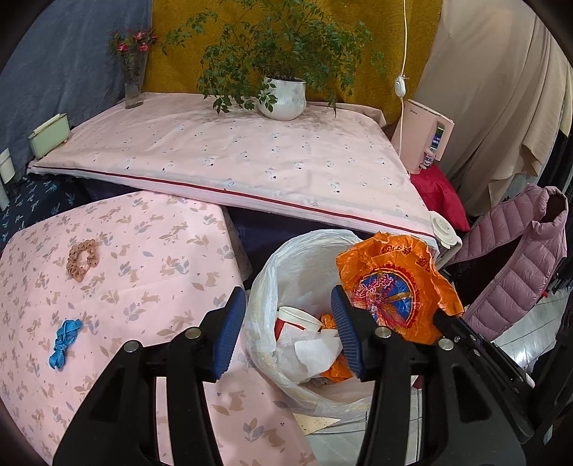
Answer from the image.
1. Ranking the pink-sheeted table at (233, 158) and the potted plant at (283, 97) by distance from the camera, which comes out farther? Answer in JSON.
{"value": "potted plant"}
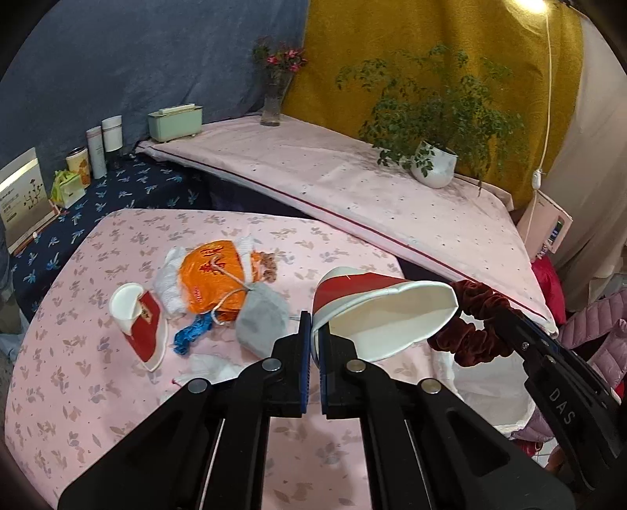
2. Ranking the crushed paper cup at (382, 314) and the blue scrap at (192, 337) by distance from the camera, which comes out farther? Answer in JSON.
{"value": "blue scrap"}
